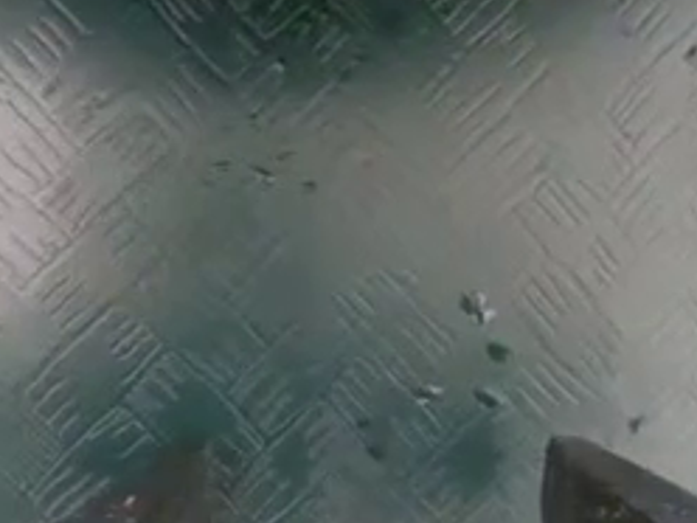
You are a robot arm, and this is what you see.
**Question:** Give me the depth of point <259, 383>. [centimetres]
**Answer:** 10.9 centimetres.

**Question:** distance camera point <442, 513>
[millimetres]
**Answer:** 113 millimetres.

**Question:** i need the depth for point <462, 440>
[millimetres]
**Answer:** 114 millimetres.

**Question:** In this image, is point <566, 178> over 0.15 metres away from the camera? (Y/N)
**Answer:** N.

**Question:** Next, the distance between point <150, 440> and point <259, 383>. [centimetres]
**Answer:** 1.5 centimetres.

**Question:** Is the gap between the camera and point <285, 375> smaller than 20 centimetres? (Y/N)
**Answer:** Y.

